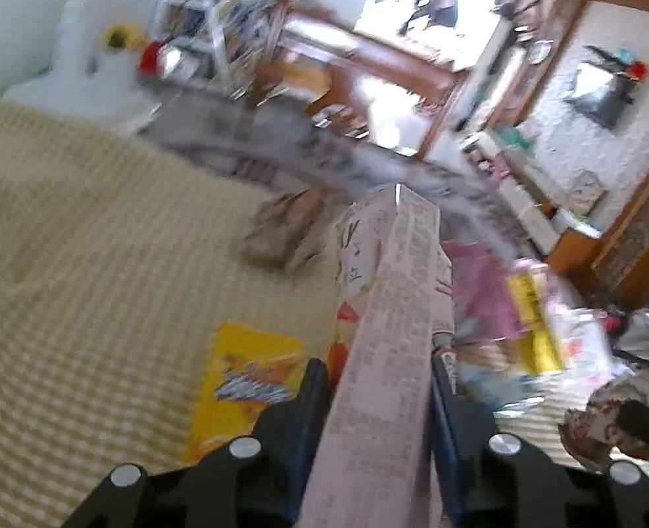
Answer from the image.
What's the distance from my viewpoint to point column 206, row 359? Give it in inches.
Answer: 10.5 in
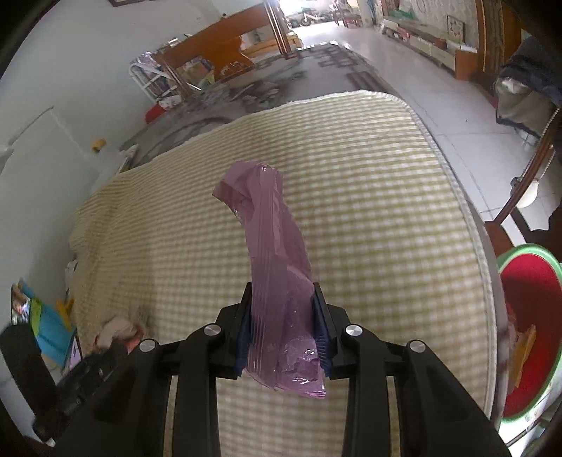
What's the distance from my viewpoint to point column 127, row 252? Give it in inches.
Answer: 11.4 in
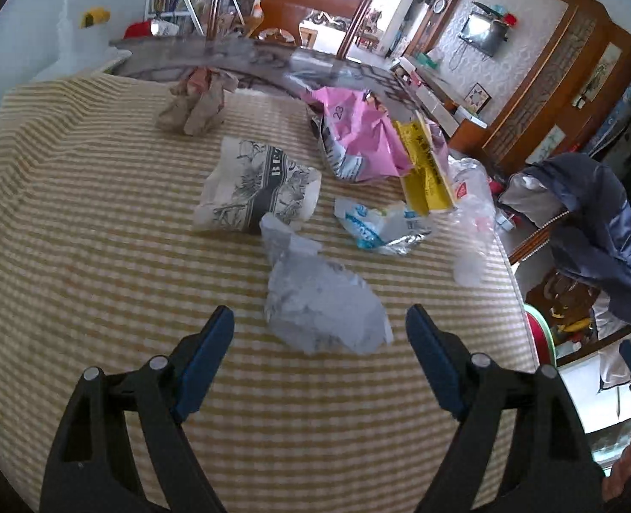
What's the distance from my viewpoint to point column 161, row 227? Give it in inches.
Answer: 7.0 in
